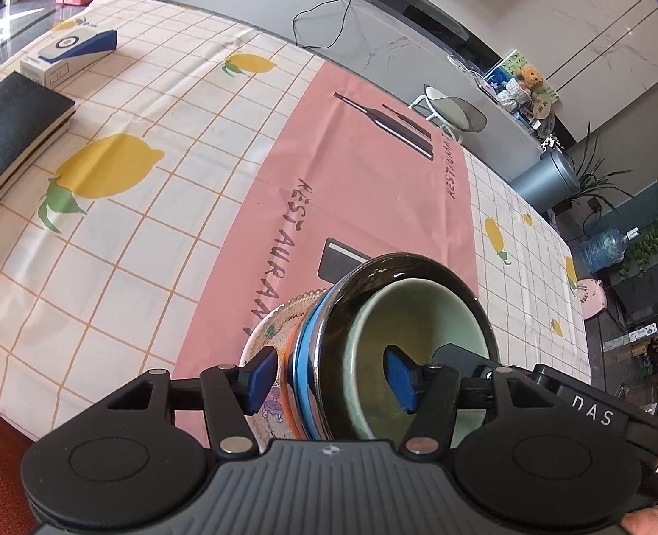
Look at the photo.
Operator: What's farther from the viewpoint: point (347, 115) or point (61, 222)?
Robot: Point (347, 115).
Operator: Of point (537, 135) and point (321, 410), which sits deeper in the scene?
Robot: Point (537, 135).
Operator: From this vantage point, how far off is point (310, 81)? Give it in inches.
Robot: Approx. 15.3 in.
Operator: What's the distance to point (140, 130) from the camera position? Give it in inches.
Robot: Approx. 9.5 in.
